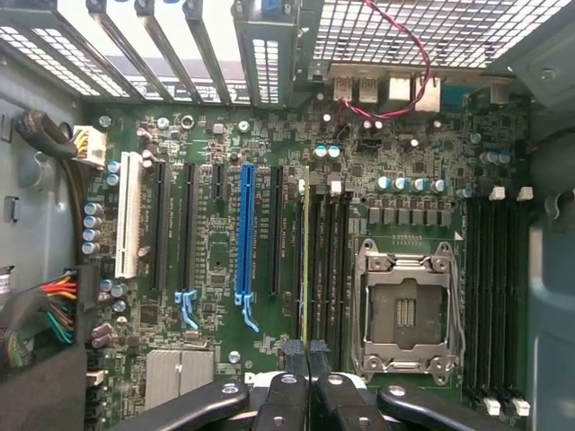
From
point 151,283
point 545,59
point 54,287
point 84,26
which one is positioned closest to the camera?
point 84,26

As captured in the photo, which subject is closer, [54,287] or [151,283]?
[54,287]

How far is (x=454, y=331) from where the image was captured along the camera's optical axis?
10.05 inches

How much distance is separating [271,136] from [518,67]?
161 millimetres

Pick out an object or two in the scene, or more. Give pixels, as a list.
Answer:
- ram [306,270]

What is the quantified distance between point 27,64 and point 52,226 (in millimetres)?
98

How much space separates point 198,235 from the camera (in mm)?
255

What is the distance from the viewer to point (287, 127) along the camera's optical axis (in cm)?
26.0

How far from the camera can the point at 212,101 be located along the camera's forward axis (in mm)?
248

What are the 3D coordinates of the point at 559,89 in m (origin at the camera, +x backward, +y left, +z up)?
(-0.200, -0.156, 0.074)

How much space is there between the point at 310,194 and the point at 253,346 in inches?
4.57

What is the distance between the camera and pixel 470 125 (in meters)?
0.263

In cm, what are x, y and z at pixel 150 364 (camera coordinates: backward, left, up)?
(-24.3, 9.4, -10.0)

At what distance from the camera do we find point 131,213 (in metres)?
0.244

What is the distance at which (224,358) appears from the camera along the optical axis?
252 mm

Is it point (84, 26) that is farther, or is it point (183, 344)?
point (183, 344)

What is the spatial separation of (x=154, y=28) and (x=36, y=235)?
14.5 cm

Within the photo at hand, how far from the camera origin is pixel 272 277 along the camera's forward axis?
0.821 feet
